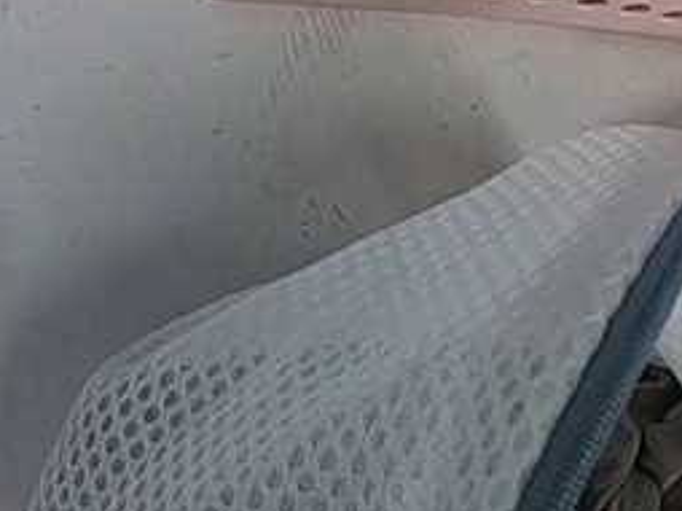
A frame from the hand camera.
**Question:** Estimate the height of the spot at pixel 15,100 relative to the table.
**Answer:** 0.0 cm

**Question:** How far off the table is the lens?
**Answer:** 22.1 cm

